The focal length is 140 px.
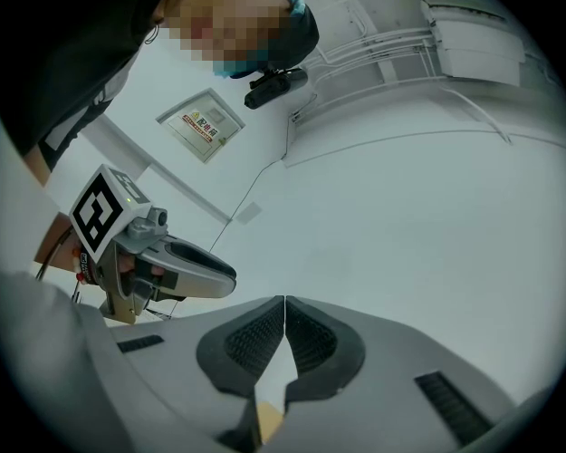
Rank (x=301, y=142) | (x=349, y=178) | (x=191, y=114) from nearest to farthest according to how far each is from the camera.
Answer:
1. (x=349, y=178)
2. (x=191, y=114)
3. (x=301, y=142)

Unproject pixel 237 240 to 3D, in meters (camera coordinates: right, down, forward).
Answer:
(-0.342, 0.106, 1.005)

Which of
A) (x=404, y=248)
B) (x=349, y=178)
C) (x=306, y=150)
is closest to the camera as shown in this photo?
(x=404, y=248)

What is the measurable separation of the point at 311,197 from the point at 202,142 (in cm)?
88.5

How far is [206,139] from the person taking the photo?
33.55 inches

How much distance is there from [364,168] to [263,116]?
120.5 cm

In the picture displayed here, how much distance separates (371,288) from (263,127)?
154.5 centimetres

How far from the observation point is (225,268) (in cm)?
17.7

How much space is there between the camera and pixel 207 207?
909mm

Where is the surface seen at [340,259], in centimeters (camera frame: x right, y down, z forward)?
(21.7, 12.4, 48.3)

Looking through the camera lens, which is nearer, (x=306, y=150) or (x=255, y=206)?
(x=255, y=206)

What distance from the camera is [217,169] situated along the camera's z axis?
2.983 feet

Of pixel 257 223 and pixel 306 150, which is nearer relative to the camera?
pixel 257 223

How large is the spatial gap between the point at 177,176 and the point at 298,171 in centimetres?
86.1

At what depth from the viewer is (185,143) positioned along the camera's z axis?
0.75 metres

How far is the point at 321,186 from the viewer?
0.79 metres

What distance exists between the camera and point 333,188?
70.9 centimetres

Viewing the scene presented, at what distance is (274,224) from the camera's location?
0.84m

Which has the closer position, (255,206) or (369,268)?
(369,268)

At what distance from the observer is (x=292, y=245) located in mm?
661

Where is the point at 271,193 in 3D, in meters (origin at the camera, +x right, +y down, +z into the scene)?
(-0.097, -0.271, 1.101)

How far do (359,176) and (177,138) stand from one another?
117.6cm

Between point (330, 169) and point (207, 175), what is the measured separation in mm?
832
